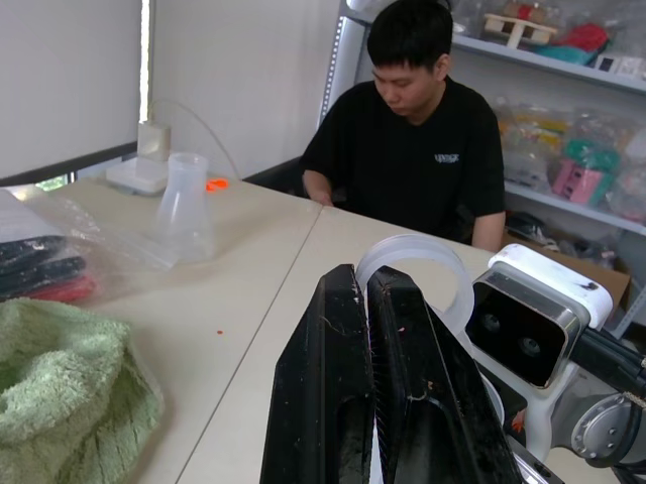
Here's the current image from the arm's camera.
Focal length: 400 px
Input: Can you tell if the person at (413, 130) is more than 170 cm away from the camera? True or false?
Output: false
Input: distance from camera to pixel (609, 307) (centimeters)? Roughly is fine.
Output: 16 cm
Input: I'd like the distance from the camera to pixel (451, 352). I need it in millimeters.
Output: 68 mm
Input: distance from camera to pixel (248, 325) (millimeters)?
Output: 444 mm
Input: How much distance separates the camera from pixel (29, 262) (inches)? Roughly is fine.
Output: 14 in
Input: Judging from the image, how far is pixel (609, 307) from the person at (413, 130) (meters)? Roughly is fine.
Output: 0.93 m
